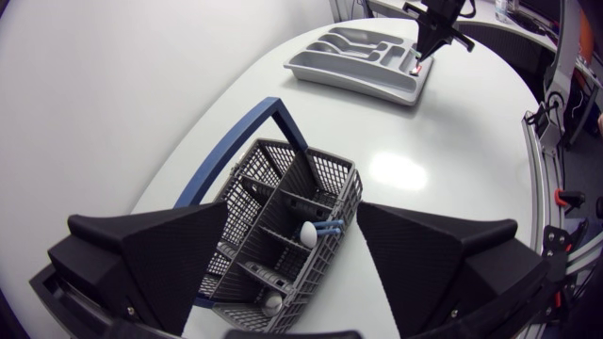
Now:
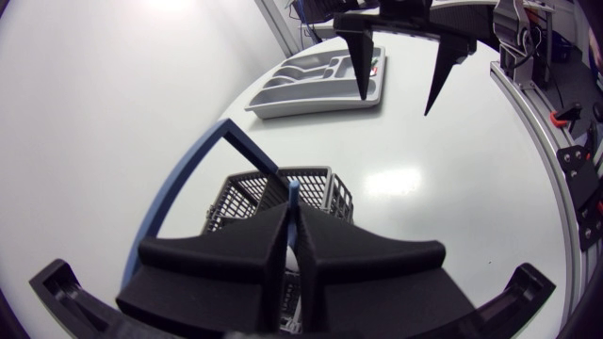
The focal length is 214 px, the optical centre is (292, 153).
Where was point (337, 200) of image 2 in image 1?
[352, 192]
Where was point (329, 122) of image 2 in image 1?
[361, 105]
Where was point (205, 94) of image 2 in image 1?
[245, 38]
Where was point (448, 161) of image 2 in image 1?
[455, 186]
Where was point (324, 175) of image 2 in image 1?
[347, 167]
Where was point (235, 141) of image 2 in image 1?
[279, 120]
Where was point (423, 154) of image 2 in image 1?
[437, 171]
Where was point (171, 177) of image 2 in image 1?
[216, 148]
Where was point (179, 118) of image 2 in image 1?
[214, 56]
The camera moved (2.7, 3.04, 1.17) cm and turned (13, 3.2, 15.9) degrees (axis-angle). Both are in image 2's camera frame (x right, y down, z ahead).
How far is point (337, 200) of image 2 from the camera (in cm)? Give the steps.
Same point in image 1: (352, 192)
Lens distortion: small
Without the rotation = (352, 192) rotated by (-13, -3.2, -15.9) degrees = (358, 226)
Shift in y = 226 - 200 = 26 px
Pixels from centre = 226 - 153 = 73 px
Depth = (focal length × move down - pixels from centre × move ahead) / shift = (214 × 3.04 - 73 × 1.17) / 26 = (650.56 - 85.41) / 26 = 565.15 / 26 = 21.7 cm
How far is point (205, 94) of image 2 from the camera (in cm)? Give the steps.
Same point in image 1: (245, 38)
Lens distortion: too large to triangulate
Depth ≈ 75.2 cm
